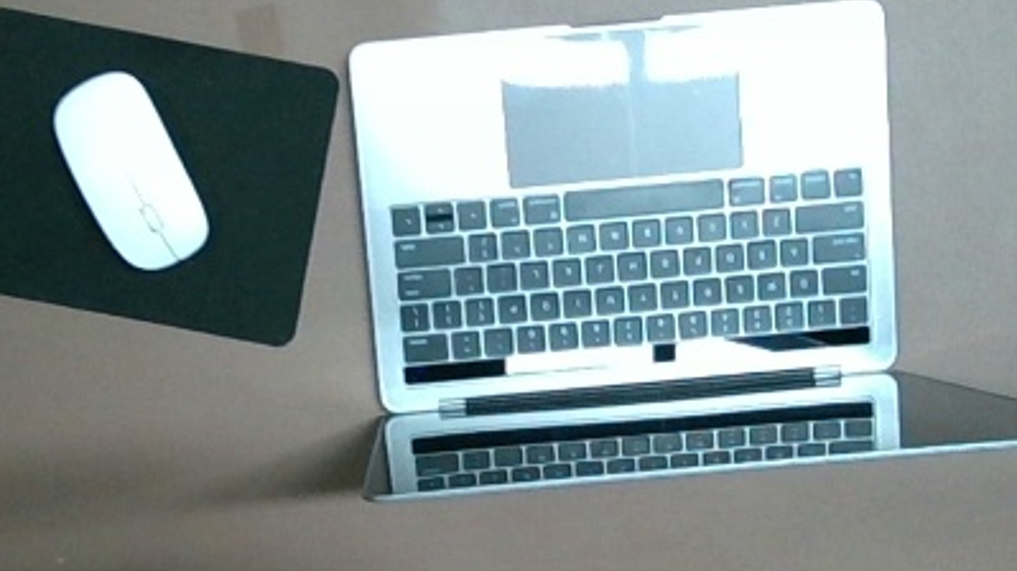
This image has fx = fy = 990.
[request] What is the longest dimension of the keyboard @ (656, 266)?
[reply] 0.271 meters.
[request] 0.058 meters wide hole, the keyboard @ (656, 266) pass or not
Return a boolean.
[reply] False
[request] In this picture, how far from the camera is the keyboard @ (656, 266)?
[reply] 0.568 meters.
